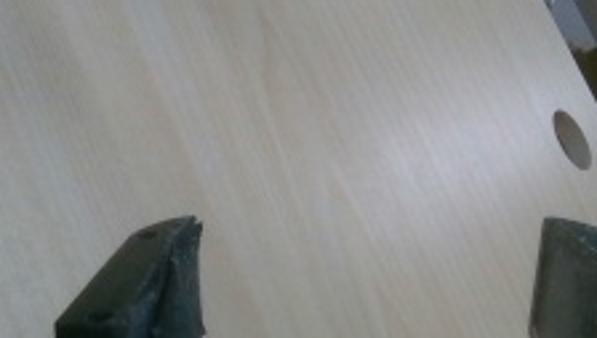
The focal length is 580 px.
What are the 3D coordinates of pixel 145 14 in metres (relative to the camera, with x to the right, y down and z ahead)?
(-0.059, -0.060, 0.232)

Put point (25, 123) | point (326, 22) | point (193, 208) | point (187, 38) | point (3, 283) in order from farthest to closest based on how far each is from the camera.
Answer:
1. point (326, 22)
2. point (187, 38)
3. point (193, 208)
4. point (25, 123)
5. point (3, 283)

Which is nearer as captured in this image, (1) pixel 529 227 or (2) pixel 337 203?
(2) pixel 337 203

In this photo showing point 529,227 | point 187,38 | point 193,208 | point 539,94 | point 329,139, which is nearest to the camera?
point 193,208

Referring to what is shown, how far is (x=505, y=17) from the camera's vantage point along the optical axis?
17.56 inches

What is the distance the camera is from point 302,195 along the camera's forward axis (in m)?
0.245

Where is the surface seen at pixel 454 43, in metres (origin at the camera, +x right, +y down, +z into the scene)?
(0.101, -0.080, 0.380)

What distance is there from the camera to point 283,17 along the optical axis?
284mm

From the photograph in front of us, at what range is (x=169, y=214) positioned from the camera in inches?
8.00

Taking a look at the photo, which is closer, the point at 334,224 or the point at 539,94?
the point at 334,224

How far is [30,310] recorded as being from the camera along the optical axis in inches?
6.46

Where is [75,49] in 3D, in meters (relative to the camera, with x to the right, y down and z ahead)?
(-0.077, -0.041, 0.208)

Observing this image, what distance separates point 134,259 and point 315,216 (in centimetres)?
16.7

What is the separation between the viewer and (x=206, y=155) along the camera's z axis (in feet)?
0.733

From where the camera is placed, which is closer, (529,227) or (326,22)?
(326,22)

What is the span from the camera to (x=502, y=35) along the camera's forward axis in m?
0.432

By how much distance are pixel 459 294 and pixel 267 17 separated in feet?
0.538

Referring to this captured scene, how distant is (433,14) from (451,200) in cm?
13.4

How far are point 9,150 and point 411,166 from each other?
0.191m

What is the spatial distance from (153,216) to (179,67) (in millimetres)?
65

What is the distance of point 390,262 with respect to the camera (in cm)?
26.3

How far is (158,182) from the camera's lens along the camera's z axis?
20.6 centimetres

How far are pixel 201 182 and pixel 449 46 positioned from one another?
22.1cm
